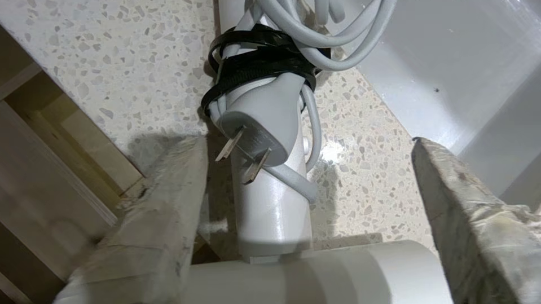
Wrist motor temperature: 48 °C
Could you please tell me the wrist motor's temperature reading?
The wrist motor temperature is 48 °C.

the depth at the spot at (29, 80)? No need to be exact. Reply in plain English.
Relative to the camera, the spot at (29, 80) sits at a depth of 59cm.

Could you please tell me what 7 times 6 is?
7 times 6 is 42.

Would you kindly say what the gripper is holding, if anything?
Nothing, its jaws look open

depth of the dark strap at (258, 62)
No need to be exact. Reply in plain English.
The distance from the camera to the dark strap at (258, 62) comes out to 17cm.

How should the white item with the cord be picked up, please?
Grip its white body, not the cord

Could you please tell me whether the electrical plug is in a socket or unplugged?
Unplugged

